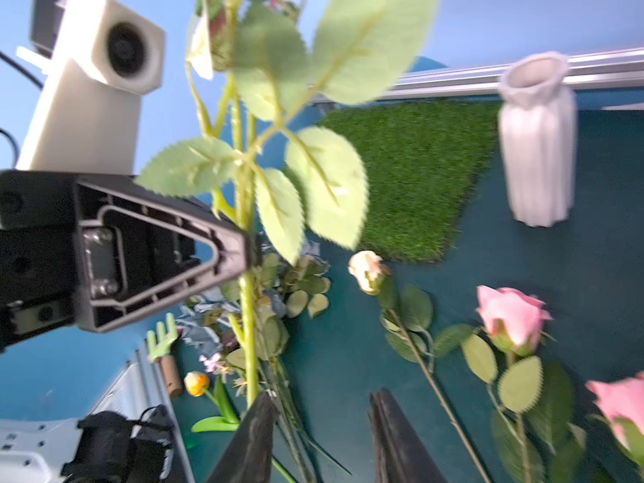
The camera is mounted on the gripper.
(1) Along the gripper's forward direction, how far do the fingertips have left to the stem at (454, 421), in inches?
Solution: About 5.2 in.
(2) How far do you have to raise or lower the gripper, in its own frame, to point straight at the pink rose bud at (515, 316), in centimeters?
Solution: Shift 9.9 cm down.
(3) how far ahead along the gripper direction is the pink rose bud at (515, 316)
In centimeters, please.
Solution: It's 16.9 cm.
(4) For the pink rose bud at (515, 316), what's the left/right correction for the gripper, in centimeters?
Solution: Around 19.4 cm right.
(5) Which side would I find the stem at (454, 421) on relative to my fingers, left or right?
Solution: It's right for the stem at (454, 421).
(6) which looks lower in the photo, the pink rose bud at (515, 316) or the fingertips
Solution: The fingertips are lower in the photo.
